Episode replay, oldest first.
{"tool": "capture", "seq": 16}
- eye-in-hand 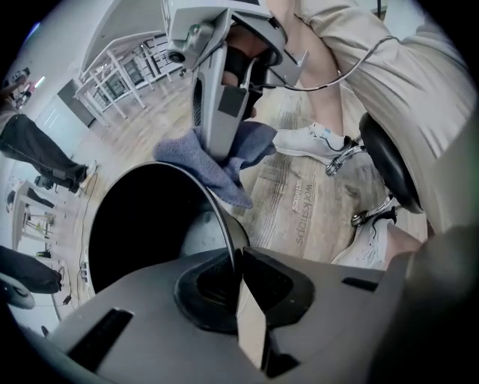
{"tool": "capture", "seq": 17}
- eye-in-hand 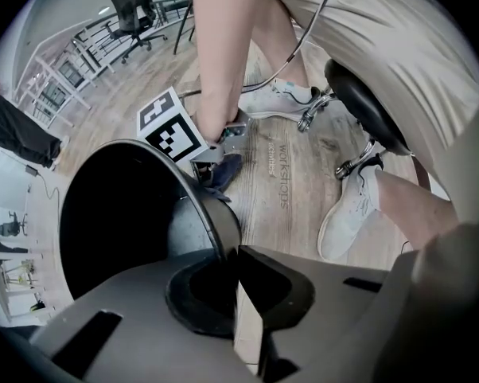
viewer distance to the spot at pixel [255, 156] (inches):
14
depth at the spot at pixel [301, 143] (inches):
14
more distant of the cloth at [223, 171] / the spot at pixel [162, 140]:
cloth at [223, 171]
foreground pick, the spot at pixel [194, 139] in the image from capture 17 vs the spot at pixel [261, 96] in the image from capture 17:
spot at pixel [194, 139] in the image from capture 17
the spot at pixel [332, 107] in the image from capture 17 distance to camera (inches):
16
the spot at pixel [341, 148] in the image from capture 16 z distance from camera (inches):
11
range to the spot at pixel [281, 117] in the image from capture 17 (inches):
15
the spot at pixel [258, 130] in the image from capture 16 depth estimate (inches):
5
